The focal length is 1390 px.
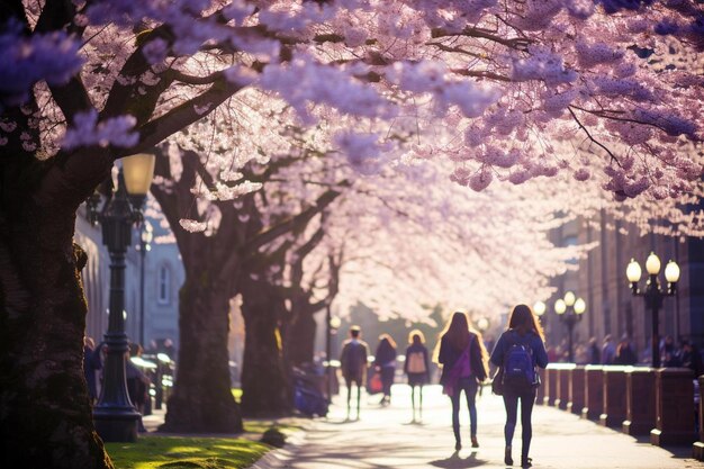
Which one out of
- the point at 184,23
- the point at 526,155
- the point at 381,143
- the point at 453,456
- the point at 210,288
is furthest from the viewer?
the point at 210,288

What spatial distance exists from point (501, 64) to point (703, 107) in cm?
294

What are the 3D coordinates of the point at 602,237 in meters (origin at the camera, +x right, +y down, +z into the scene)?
(11.99, 0.16, 66.75)

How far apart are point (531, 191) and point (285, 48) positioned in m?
22.6

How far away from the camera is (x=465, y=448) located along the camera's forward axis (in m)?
20.3

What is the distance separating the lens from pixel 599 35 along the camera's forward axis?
13.1m

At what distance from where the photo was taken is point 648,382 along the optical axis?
76.9ft

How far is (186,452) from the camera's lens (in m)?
17.3

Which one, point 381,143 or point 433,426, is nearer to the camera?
point 381,143

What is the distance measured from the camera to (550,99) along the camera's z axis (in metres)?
12.2

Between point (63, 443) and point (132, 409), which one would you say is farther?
point (132, 409)

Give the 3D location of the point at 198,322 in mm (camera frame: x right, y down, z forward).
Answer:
(-2720, 1554, 24688)

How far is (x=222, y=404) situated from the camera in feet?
80.1

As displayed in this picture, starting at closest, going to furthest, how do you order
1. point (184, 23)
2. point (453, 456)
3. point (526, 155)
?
point (184, 23)
point (526, 155)
point (453, 456)

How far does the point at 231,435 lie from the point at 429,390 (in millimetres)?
38958

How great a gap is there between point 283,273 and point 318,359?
32.6m

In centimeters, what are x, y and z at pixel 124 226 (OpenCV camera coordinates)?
(-332, -11, 2031)

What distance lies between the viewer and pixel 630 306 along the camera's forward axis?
57438mm

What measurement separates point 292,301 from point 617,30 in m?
29.8

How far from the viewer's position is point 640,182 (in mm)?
14469

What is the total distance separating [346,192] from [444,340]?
480 inches

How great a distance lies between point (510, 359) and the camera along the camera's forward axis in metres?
16.5

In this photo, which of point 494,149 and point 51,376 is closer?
point 51,376
